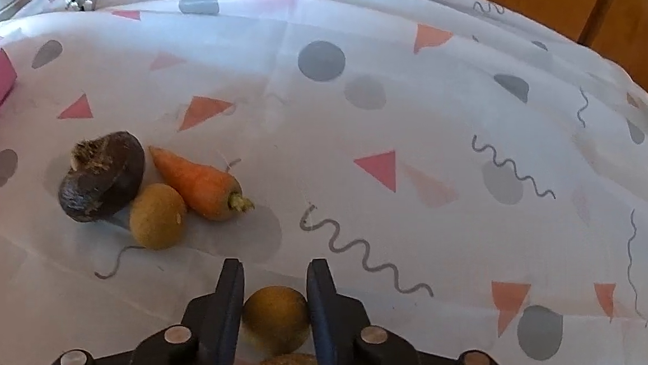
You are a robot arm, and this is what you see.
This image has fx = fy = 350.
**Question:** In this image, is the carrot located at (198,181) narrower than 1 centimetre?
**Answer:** No

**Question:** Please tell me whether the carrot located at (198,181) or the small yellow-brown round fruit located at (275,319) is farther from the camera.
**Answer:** The carrot

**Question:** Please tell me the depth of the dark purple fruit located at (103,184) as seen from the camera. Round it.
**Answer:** ~5 inches

